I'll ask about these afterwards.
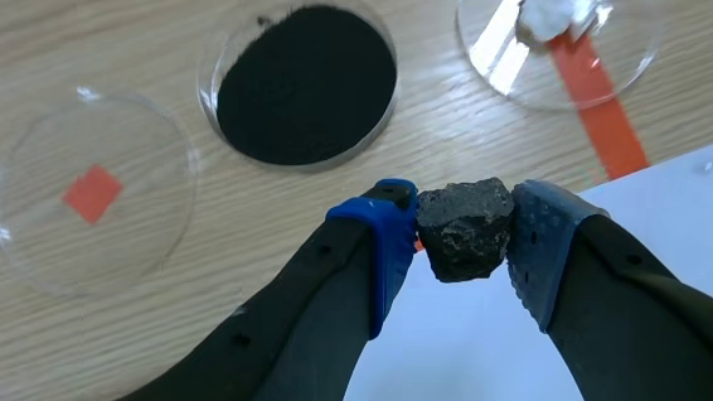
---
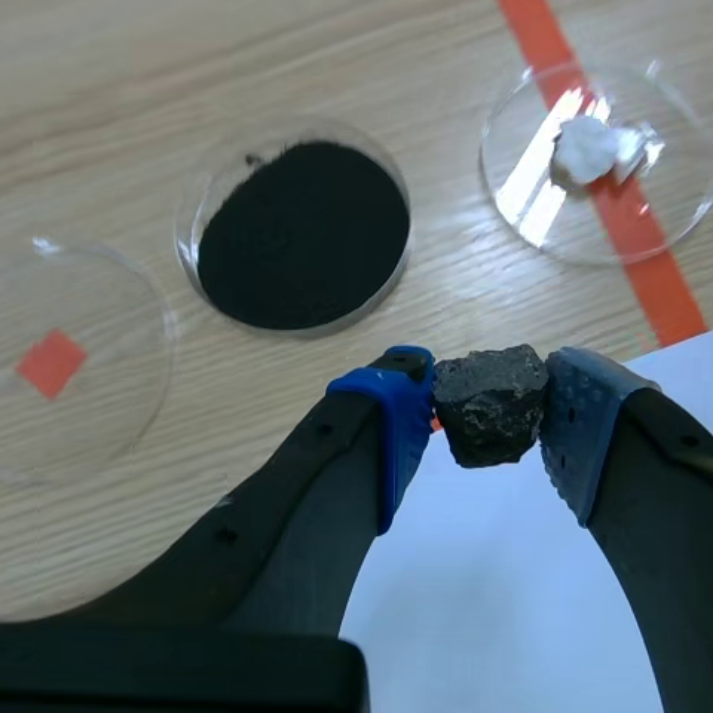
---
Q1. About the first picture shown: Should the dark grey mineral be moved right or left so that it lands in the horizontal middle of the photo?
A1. left

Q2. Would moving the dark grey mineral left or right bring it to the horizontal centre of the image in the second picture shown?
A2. left

